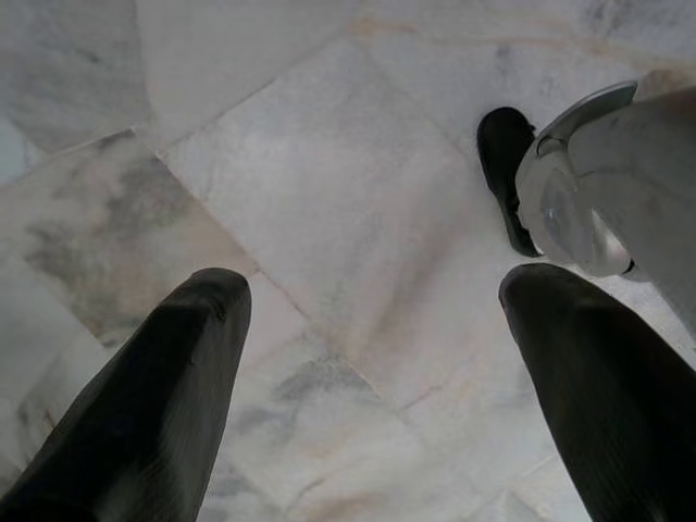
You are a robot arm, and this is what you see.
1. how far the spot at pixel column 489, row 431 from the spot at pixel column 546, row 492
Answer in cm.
Taking depth into account, the spot at pixel column 489, row 431 and the spot at pixel column 546, row 492 are 12.3 cm apart.
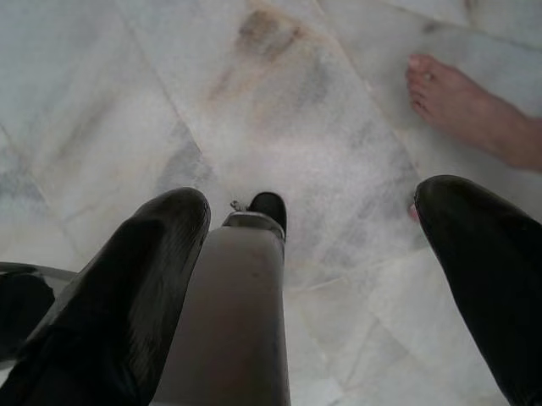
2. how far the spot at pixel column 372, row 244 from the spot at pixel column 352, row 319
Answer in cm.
Taking depth into account, the spot at pixel column 372, row 244 and the spot at pixel column 352, row 319 are 14.3 cm apart.
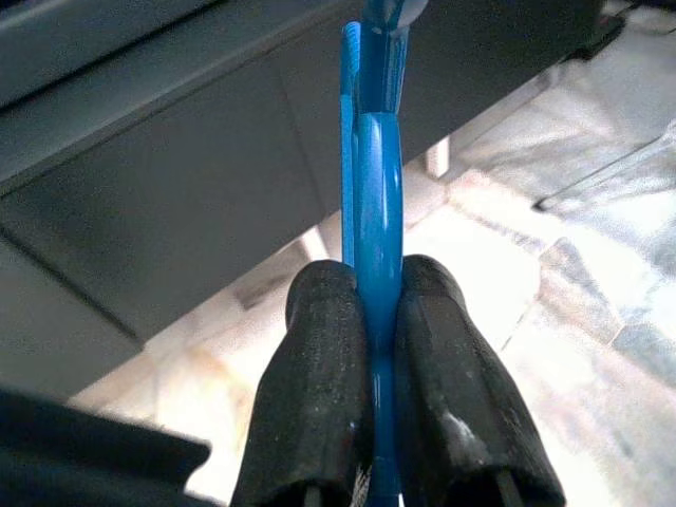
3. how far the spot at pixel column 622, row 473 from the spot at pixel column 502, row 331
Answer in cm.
Taking depth into account, the spot at pixel column 622, row 473 and the spot at pixel column 502, row 331 are 27.3 cm apart.
